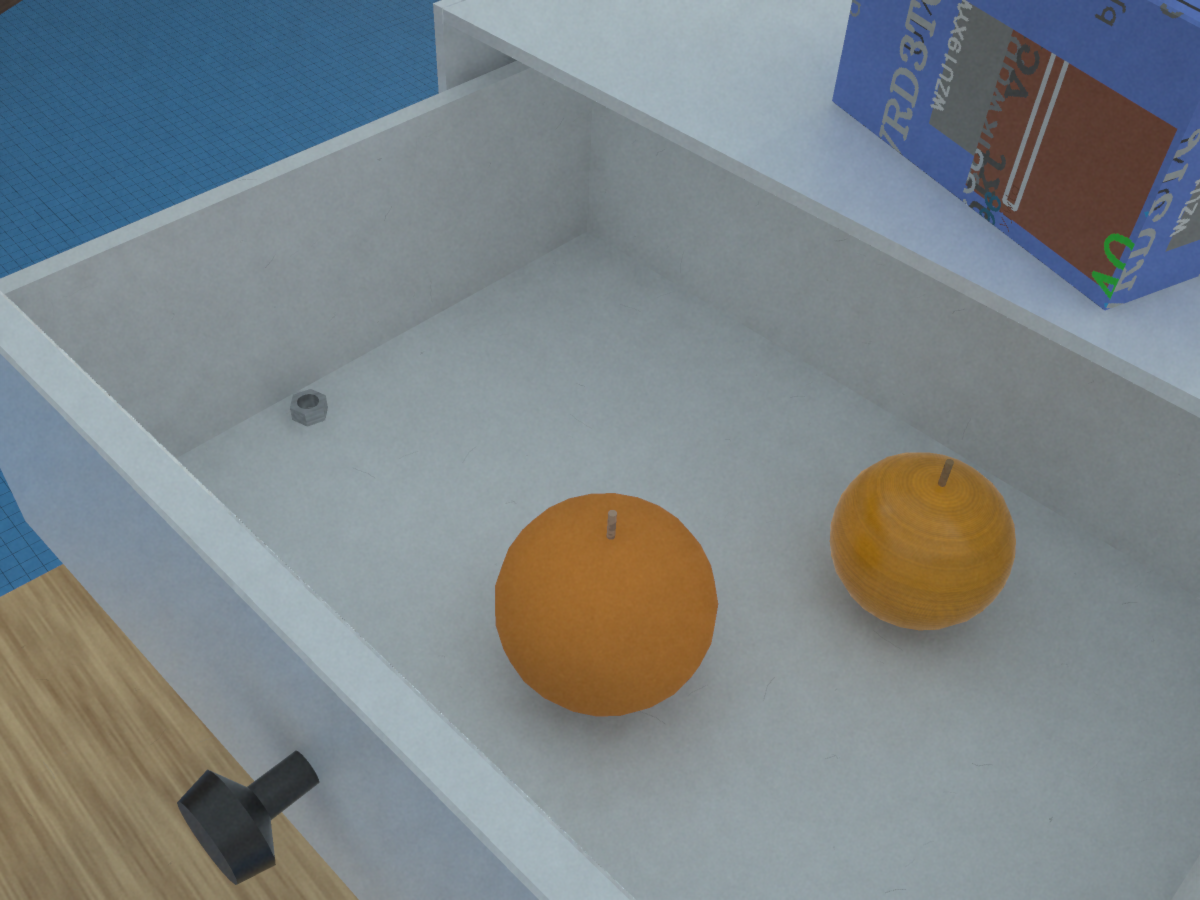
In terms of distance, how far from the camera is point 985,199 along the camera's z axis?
1.119ft

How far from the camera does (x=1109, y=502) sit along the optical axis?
413 millimetres

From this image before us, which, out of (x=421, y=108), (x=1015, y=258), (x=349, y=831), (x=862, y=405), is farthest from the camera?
(x=862, y=405)

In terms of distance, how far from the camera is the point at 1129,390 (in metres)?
0.384

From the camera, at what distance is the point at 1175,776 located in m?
0.356

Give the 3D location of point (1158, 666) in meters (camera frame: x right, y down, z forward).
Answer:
(0.187, 0.073, 0.385)

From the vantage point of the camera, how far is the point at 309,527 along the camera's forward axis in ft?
1.352

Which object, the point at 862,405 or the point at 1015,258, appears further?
the point at 862,405

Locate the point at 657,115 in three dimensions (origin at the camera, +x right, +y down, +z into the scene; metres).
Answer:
(0.019, -0.111, 0.380)

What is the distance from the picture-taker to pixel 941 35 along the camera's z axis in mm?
336

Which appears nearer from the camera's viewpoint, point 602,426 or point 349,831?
point 349,831

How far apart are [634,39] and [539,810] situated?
0.299 m

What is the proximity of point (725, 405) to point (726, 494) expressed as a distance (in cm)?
4.9

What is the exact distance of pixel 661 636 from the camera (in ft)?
1.066

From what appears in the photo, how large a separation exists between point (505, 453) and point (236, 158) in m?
2.142

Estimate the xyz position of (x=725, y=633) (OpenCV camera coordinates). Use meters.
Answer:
(0.042, 0.062, 0.387)

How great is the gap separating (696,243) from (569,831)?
265 millimetres

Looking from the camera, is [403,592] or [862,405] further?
[862,405]

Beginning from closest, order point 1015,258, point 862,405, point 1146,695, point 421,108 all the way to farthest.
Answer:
point 1015,258 → point 1146,695 → point 421,108 → point 862,405

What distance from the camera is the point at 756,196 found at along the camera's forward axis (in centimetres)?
46.1

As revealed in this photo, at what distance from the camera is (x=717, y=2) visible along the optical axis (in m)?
0.443

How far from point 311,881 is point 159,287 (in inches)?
13.51

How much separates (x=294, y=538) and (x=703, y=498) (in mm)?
150
